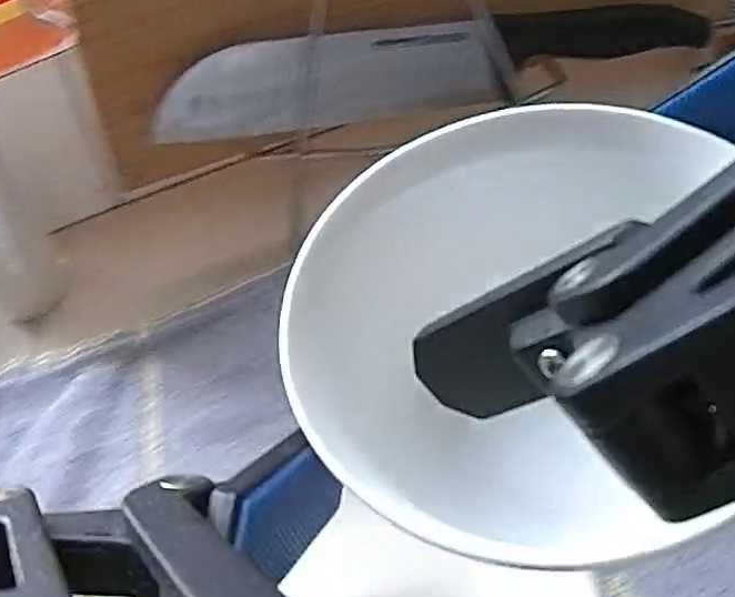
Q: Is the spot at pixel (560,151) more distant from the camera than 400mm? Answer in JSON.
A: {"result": false}
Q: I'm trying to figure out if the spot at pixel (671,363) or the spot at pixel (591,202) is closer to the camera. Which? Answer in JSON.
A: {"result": "spot at pixel (671,363)"}
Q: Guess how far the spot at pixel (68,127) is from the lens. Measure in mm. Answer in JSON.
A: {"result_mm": 480}
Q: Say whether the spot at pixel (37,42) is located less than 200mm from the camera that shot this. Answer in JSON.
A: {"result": false}
